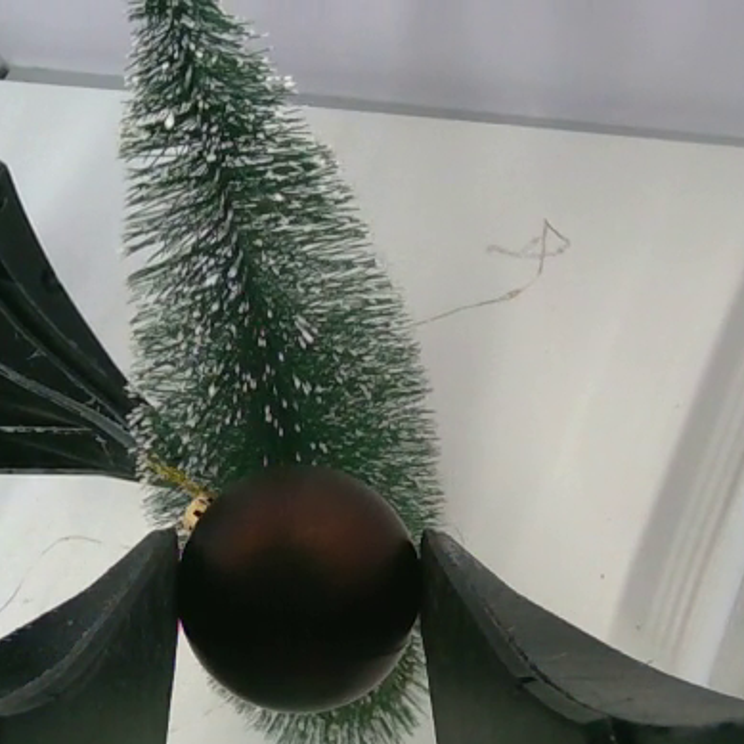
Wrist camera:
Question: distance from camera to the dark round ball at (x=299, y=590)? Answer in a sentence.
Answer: Measured from the camera, the dark round ball at (x=299, y=590) is 13.0 cm away.

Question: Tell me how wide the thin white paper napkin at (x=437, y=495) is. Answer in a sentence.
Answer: I can't find the thin white paper napkin in this picture.

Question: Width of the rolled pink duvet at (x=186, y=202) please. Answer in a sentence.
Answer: I don't see the rolled pink duvet anywhere in the frame.

